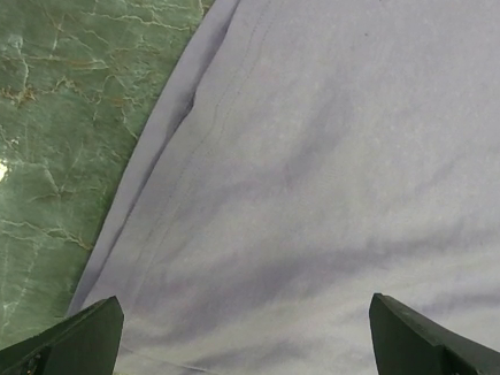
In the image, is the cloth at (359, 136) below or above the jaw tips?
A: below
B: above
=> B
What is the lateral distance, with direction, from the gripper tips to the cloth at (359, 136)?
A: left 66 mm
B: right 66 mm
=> B
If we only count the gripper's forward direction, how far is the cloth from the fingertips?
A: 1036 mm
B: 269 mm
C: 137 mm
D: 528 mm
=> C
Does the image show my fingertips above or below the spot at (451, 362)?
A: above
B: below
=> A
